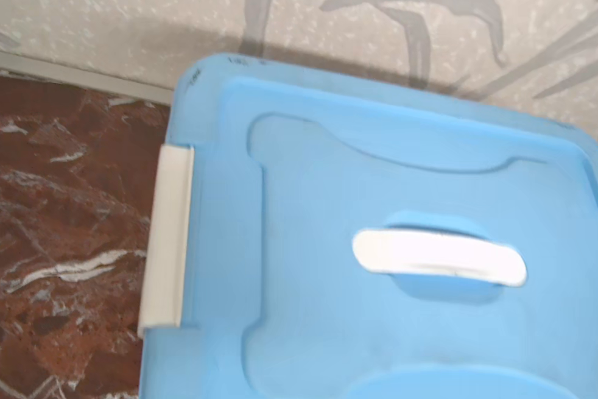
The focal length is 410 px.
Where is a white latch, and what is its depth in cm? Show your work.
Pixel: (167, 242)
Edge pixels: (158, 327), (179, 147)
Apparent size = √((179 - 158)² + (327 - 147)²) = 181 px
Physical size ≈ 9.3 cm
Depth = focal length × physical size / apparent size = 410 × 9.3 / 181 = 21.1 cm
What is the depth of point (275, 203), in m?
0.231
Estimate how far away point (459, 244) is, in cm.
24.7
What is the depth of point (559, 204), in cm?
28.6
